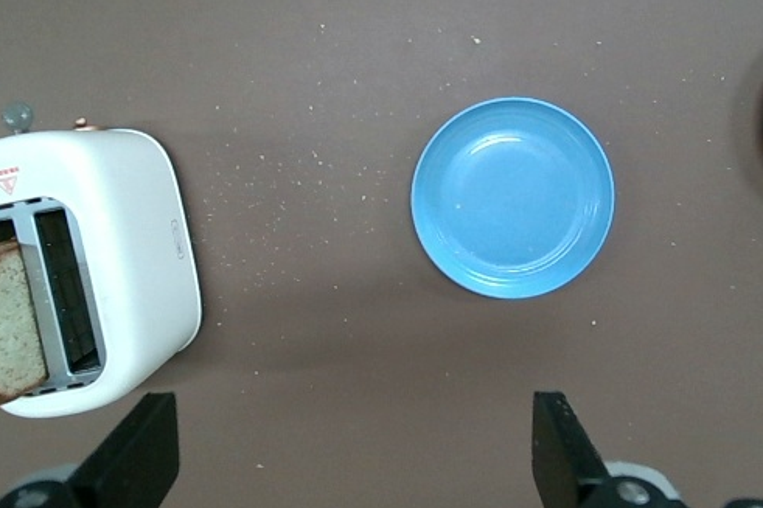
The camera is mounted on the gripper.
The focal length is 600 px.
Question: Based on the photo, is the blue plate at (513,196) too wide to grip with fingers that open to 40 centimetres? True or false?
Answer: false

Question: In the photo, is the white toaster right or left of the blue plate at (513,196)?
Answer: left

